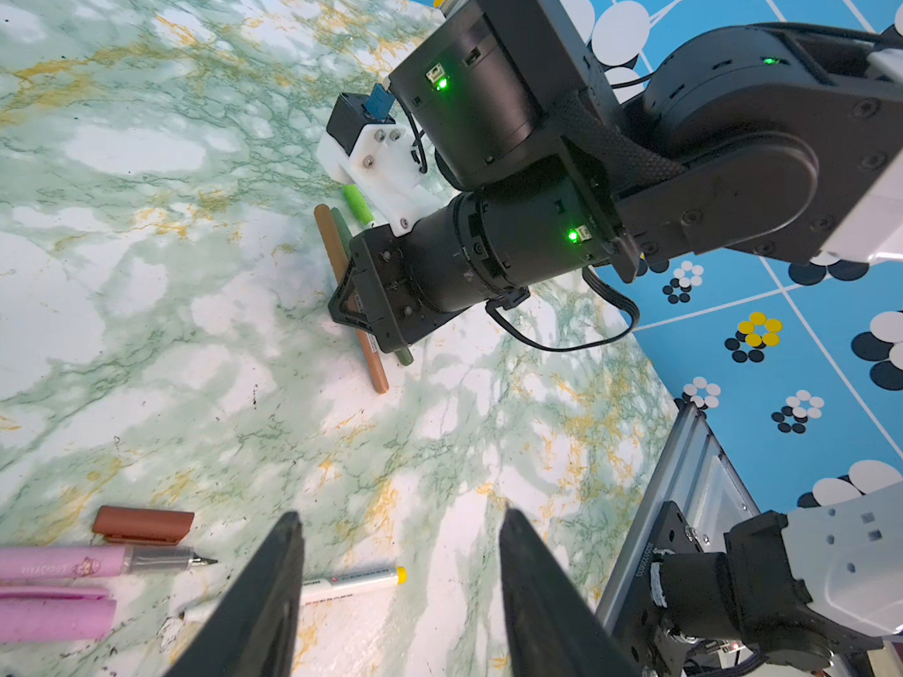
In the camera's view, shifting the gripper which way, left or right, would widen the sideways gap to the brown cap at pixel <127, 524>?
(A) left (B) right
B
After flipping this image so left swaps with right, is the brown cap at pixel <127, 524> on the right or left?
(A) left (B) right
B
